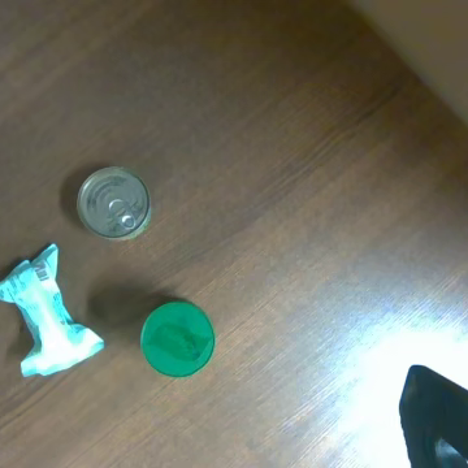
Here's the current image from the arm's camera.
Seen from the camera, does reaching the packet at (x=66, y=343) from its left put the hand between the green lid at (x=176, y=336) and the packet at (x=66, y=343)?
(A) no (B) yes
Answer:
(A)
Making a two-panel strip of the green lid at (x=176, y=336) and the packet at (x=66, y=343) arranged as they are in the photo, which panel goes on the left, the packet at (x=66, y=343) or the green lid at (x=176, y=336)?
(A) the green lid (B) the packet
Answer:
(B)
